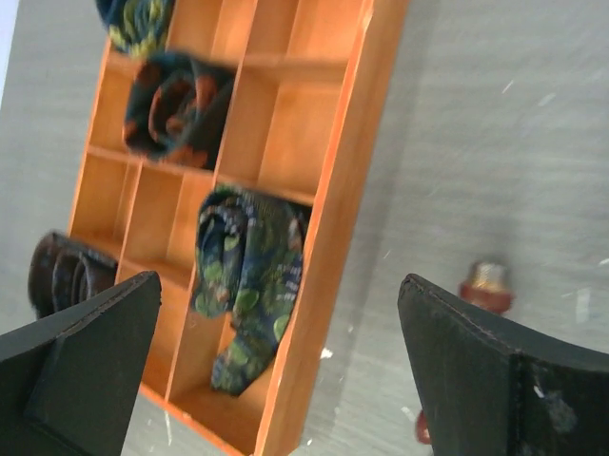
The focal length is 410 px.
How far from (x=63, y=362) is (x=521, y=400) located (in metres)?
0.089

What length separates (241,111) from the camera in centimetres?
28.7

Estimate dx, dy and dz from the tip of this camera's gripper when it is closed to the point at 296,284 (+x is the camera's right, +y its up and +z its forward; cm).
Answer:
(0.6, -1.3, 8.9)

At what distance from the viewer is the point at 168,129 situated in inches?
11.70

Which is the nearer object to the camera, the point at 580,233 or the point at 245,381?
the point at 580,233

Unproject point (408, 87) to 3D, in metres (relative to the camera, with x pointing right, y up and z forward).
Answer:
(0.067, 0.090, 0.268)

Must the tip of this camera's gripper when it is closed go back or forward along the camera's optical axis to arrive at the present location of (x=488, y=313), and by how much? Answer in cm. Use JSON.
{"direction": "back", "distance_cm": 4.5}

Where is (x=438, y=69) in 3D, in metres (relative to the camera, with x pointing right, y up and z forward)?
(0.082, 0.098, 0.259)

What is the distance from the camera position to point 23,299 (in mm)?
500

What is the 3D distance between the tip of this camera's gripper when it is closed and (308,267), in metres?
0.091

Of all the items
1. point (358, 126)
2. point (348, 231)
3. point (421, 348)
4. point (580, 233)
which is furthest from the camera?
point (348, 231)

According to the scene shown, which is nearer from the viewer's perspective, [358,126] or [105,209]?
[358,126]

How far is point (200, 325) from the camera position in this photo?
11.96 inches

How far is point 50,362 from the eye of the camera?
0.259 feet

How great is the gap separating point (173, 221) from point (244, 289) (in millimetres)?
167

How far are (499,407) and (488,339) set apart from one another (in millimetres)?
13

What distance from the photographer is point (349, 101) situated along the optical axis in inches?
9.35

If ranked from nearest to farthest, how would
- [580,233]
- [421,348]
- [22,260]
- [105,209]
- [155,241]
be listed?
[421,348]
[580,233]
[155,241]
[105,209]
[22,260]

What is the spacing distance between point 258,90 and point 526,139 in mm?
177

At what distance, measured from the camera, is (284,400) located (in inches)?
10.04

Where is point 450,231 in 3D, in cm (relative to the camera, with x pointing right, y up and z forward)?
(8.6, -0.2, 24.8)

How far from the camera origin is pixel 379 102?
0.883 feet

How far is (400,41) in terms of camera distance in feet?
0.897

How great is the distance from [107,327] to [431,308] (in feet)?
0.289

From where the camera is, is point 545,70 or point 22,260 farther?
point 22,260

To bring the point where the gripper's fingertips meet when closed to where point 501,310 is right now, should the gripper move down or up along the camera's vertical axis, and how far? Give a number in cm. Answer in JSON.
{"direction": "down", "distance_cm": 2.2}

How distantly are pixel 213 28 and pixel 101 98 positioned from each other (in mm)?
121
